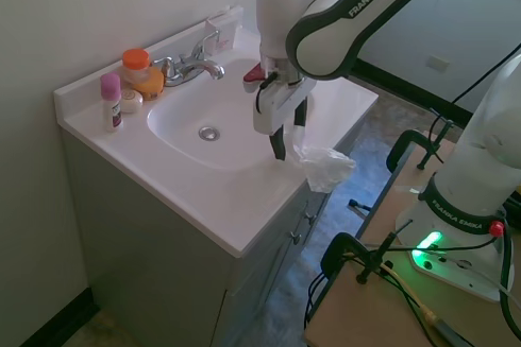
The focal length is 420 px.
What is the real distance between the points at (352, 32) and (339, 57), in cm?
3.8
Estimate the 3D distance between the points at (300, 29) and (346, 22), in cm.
6.3
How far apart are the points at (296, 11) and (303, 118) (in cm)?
26.5
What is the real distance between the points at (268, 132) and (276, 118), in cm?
2.9
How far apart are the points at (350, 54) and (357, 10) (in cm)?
6.1
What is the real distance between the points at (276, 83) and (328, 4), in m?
0.171
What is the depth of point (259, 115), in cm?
72.3
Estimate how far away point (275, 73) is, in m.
0.722
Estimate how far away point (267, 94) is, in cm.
71.0
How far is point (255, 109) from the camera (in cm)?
72.4
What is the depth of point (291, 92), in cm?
76.7
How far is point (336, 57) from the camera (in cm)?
57.3
